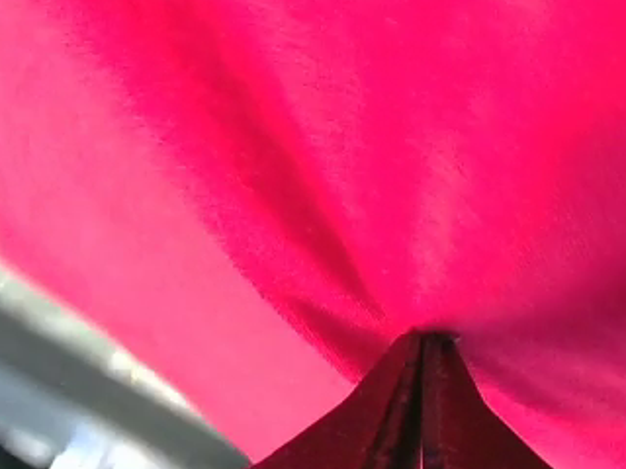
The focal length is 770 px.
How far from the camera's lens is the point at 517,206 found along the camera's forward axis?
139 mm

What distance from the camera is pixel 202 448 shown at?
0.35m

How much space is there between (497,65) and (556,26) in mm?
13

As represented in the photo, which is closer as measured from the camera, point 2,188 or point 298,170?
point 298,170

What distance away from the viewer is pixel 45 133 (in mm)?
185

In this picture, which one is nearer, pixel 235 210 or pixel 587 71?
pixel 587 71

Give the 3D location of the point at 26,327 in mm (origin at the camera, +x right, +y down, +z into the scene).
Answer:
(-107, 36, 314)

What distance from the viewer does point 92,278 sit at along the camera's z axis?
228 mm

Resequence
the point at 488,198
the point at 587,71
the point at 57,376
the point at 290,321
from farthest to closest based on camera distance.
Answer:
the point at 57,376, the point at 290,321, the point at 488,198, the point at 587,71

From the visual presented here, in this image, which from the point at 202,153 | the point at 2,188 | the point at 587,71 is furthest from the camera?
the point at 2,188

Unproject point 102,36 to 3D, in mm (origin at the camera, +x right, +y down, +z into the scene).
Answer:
(-40, -38, 159)

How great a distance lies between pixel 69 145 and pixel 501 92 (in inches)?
4.05

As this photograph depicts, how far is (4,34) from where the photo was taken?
0.556ft

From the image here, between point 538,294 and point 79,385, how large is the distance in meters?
0.24

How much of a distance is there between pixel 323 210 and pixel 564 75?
0.201ft

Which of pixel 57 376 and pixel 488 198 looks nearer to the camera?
pixel 488 198

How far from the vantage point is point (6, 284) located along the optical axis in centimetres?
28.0

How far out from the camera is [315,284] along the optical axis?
17.3 cm

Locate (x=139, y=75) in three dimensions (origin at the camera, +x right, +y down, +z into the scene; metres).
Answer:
(-0.033, -0.031, 0.160)

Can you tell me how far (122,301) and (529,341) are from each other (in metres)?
0.12

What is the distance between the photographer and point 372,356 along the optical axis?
0.575 ft

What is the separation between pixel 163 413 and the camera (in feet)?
1.10
